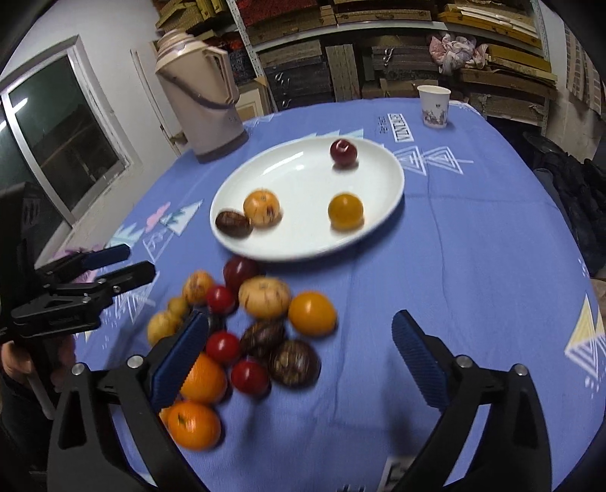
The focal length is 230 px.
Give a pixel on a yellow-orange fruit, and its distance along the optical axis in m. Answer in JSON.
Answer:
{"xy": [345, 211], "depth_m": 0.229}

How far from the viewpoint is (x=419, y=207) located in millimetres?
248

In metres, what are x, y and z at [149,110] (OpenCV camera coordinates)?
(-1.021, -0.947, 1.127)

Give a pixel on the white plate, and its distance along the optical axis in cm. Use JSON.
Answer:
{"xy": [303, 178], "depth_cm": 34.2}

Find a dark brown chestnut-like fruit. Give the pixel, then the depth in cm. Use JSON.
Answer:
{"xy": [233, 223], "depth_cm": 26.6}

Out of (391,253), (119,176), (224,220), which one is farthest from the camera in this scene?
(119,176)

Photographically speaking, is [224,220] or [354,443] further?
[224,220]

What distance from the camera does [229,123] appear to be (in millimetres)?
504

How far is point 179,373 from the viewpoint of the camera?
0.074 metres

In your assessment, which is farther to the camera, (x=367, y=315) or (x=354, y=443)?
(x=367, y=315)

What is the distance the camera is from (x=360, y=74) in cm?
112.3

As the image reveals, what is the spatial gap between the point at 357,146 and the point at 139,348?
0.421 m

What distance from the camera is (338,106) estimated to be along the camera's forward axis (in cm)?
56.6

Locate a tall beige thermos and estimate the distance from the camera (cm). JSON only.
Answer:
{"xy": [201, 95], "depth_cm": 40.3}

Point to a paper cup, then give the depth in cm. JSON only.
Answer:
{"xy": [434, 106], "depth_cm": 33.8}

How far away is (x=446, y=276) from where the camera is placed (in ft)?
0.608

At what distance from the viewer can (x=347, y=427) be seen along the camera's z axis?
131 mm

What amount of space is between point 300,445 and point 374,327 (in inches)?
4.53

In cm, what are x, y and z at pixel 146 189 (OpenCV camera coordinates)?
(-101.4, -39.7, 126.5)

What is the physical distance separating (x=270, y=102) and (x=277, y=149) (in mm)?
1210

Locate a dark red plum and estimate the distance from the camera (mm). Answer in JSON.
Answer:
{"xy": [344, 152], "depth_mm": 311}

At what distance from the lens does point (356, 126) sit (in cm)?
45.2

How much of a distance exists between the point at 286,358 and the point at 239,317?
0.263 feet
